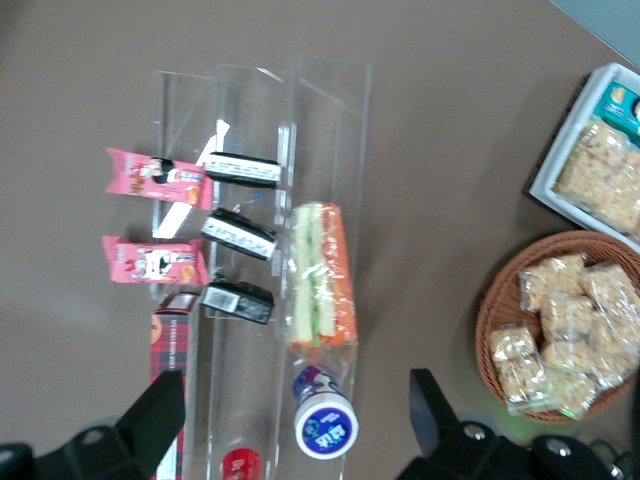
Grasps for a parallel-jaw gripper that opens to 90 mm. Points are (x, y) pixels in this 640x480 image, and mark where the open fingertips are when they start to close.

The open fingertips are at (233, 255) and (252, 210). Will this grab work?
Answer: Yes

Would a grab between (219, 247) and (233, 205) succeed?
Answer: Yes

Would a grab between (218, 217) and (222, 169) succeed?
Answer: No

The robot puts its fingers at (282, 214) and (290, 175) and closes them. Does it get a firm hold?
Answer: No

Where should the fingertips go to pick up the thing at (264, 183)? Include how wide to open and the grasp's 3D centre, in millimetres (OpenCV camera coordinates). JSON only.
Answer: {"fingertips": [[242, 195], [247, 147]], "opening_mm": 51, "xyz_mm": [-84, -74, 411]}

